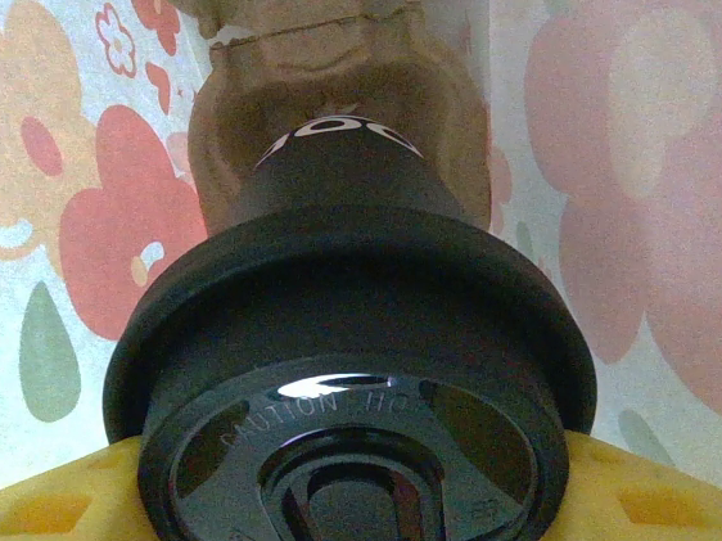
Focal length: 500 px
Query: The takeout coffee located at <350, 392> — depth? No need to be exact.
Result: About 0.07 m
Query: Estimate the camera's range to point <299, 495>. No need to be exact.
Result: About 0.08 m
Query: Give the depth of point <96, 491> relative to the camera. No need to be exact.
Result: About 0.07 m
Query: Give me the depth of point <248, 208>. No need to be exact.
Result: About 0.10 m
